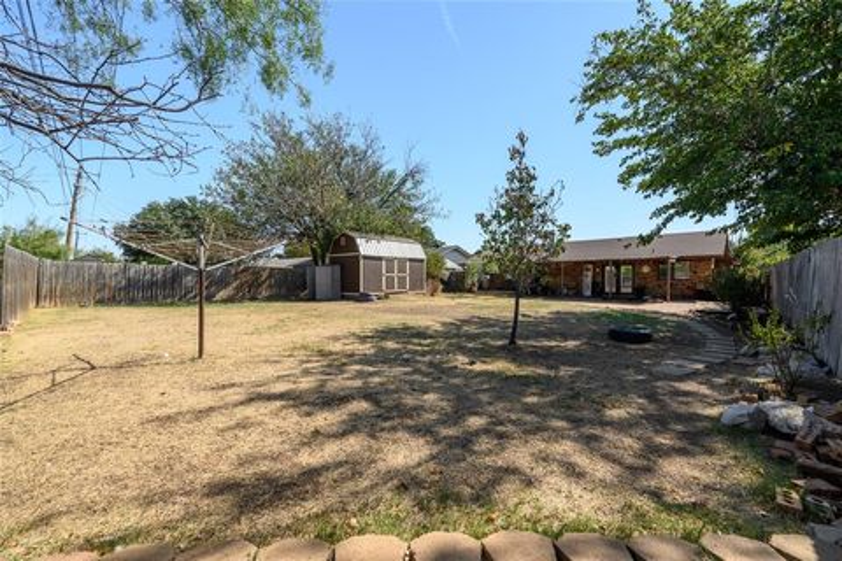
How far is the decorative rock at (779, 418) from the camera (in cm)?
386.9
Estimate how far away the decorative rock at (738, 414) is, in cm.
414.8
